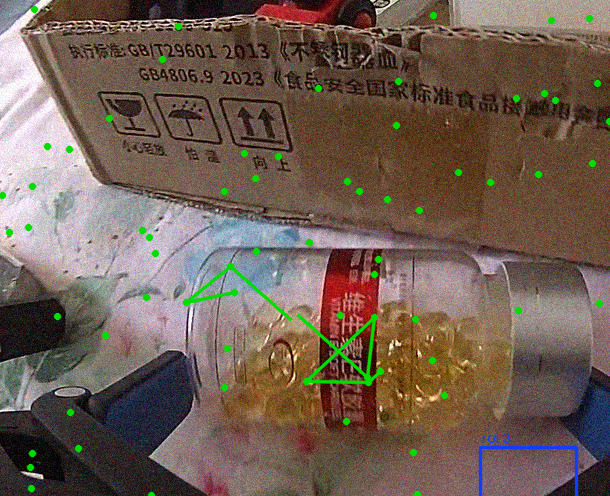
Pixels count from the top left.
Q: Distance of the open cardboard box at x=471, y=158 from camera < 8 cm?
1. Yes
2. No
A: 2. No
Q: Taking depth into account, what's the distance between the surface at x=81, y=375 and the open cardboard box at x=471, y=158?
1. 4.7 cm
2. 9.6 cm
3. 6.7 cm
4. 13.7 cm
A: 4. 13.7 cm
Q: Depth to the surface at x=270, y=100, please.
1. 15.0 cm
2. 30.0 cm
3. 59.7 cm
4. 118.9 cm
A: 1. 15.0 cm
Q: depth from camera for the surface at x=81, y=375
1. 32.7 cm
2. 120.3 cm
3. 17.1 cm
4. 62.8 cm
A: 3. 17.1 cm
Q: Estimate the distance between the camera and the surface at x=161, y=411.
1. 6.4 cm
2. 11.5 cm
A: 2. 11.5 cm
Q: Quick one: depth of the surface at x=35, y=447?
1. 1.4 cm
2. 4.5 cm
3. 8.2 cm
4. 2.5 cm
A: 3. 8.2 cm
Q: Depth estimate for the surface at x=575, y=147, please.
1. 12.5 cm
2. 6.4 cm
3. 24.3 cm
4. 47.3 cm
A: 1. 12.5 cm
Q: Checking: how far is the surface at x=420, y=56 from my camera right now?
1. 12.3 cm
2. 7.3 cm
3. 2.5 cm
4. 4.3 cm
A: 1. 12.3 cm
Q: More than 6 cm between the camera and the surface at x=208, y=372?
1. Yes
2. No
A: 1. Yes
